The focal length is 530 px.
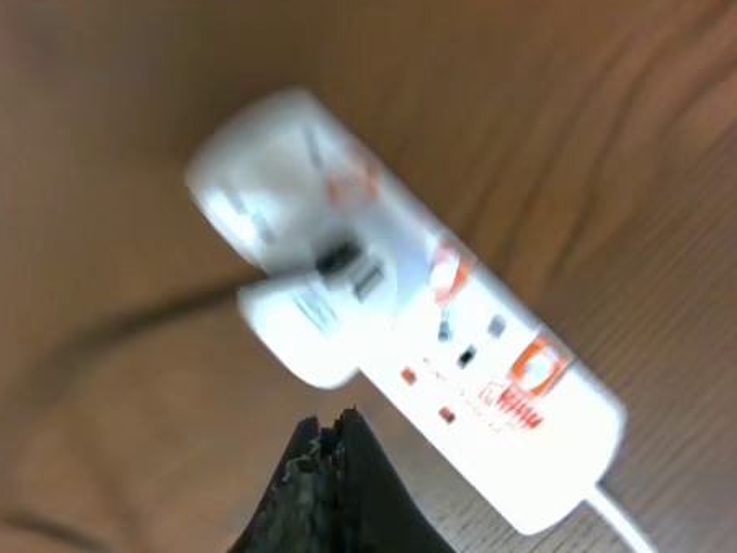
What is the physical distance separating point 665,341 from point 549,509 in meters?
0.088

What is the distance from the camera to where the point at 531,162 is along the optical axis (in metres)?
0.240

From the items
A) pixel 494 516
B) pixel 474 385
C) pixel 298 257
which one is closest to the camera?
pixel 298 257

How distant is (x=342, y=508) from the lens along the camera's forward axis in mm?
68

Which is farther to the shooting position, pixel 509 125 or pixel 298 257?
pixel 509 125

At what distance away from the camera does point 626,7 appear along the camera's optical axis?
24.1 cm

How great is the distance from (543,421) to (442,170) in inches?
4.40

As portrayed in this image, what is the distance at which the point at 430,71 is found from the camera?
0.241m

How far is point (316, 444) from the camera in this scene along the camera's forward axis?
0.274ft

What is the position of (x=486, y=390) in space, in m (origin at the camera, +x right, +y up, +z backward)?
(0.045, -0.044, -0.213)

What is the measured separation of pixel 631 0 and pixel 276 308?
8.07 inches

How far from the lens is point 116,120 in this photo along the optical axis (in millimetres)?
241

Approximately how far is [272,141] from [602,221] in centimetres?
14.6

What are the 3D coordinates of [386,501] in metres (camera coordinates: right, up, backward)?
(0.002, -0.028, -0.068)

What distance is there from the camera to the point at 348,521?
0.065 m

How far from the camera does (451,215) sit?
240mm

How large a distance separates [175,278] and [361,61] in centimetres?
13.2

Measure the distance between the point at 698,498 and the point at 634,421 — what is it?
1.57 inches

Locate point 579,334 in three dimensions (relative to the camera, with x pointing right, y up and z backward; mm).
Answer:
(90, -25, -239)

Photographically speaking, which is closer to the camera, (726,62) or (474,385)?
(474,385)

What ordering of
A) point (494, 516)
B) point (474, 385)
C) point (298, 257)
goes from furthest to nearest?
point (494, 516) > point (474, 385) > point (298, 257)

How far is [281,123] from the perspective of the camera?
216 millimetres

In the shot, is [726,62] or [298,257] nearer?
[298,257]
